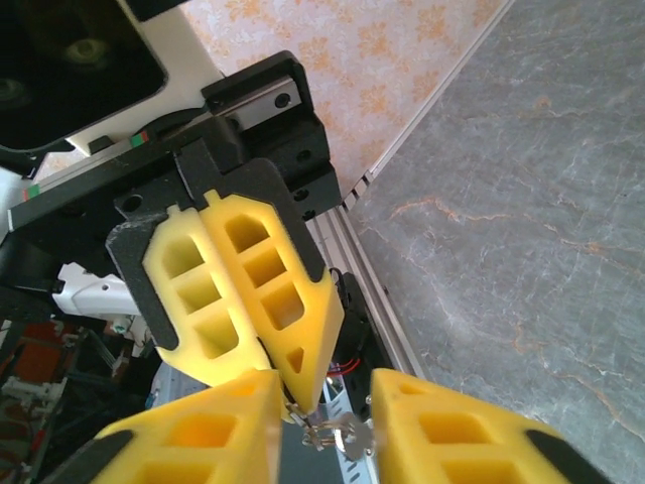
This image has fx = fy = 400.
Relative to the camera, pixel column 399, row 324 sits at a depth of 45.5 centimeters.
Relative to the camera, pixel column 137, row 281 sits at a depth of 10.6 centimeters.
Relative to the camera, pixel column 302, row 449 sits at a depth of 50.7 centimeters.
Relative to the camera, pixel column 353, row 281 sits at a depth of 54.0 centimeters.
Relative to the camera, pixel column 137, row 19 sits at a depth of 8.6 centimeters.
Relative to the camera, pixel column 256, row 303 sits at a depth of 10.7 centimeters.
